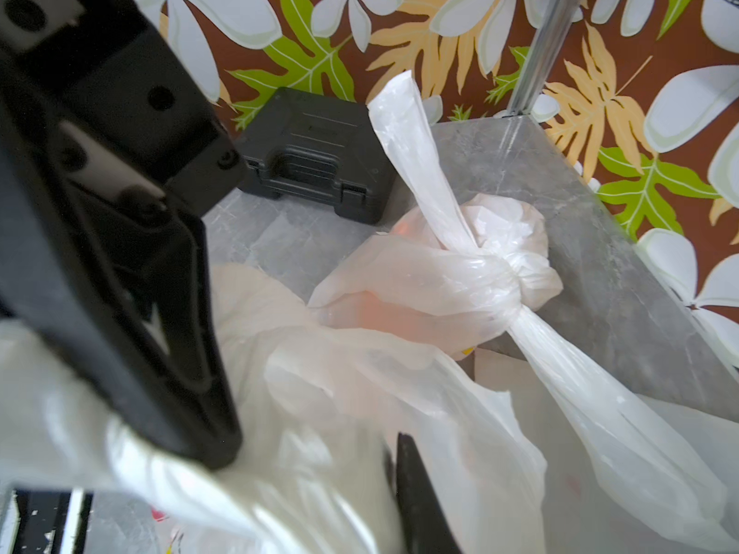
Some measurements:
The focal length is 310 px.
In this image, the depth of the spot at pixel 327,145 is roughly 457 millimetres.
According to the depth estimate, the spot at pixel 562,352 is 215 millimetres from the camera.
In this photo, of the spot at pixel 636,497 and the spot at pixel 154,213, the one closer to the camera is the spot at pixel 154,213.
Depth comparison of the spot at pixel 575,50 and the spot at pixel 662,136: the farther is the spot at pixel 575,50.
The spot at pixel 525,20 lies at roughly 540 millimetres from the camera.
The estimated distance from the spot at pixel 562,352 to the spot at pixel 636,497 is 88 millimetres.
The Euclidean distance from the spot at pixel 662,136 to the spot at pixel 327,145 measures 480 millimetres.
